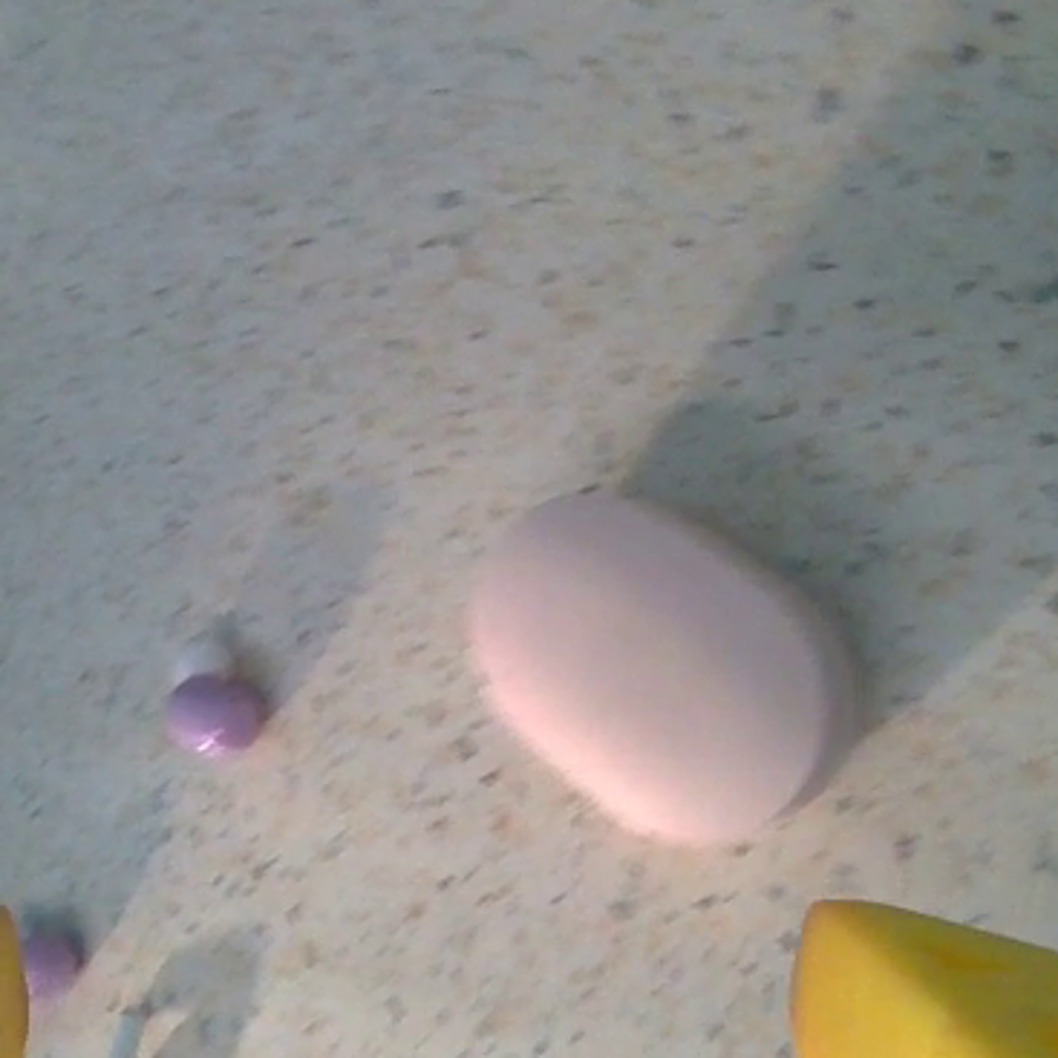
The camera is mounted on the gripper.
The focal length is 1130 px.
How far away from the viewer does the pink charging case at <661, 661> sit?

6.3 inches

Give me the width of the pink charging case at <661, 661>, please.

2.3 inches

